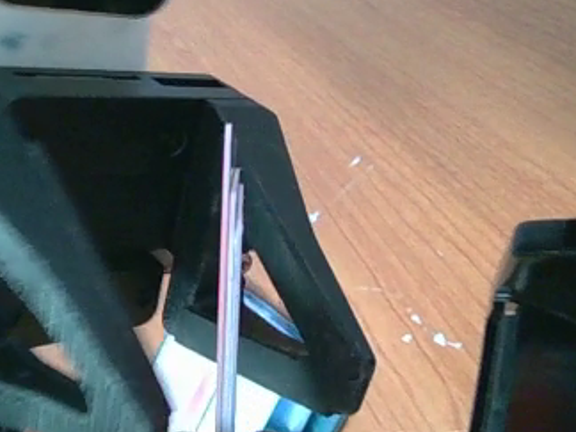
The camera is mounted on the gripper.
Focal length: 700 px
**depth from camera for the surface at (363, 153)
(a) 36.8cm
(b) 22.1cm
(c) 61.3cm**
a

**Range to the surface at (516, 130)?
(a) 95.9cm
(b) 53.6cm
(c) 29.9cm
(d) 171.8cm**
c

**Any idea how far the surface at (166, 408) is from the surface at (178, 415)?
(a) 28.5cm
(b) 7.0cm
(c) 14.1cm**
a

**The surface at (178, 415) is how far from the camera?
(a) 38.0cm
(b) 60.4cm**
a

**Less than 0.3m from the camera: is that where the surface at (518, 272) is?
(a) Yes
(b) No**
a

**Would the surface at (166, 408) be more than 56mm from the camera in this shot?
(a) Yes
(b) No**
a

